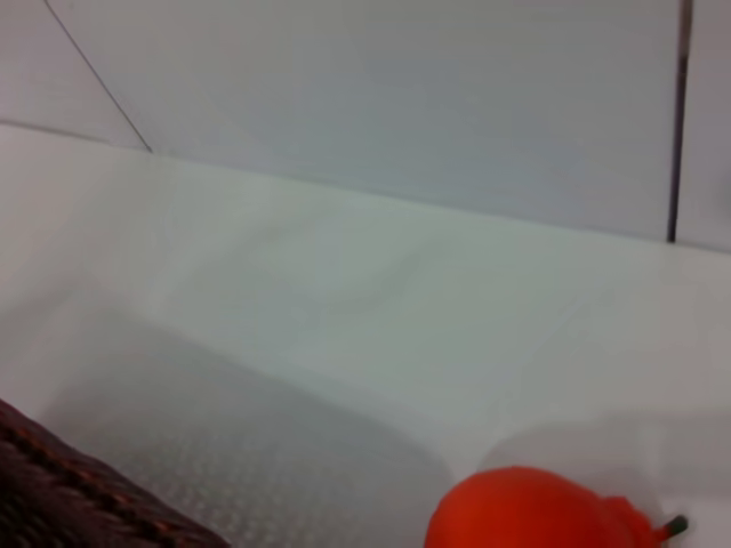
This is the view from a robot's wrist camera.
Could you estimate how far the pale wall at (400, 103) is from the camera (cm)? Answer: 37.0 centimeters.
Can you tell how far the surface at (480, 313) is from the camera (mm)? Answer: 379 millimeters.
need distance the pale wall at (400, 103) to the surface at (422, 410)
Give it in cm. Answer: 16.3 centimeters.
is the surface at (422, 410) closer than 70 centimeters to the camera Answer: Yes.
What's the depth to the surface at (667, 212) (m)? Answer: 0.347 meters.
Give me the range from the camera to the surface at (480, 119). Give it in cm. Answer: 35.1 centimeters.
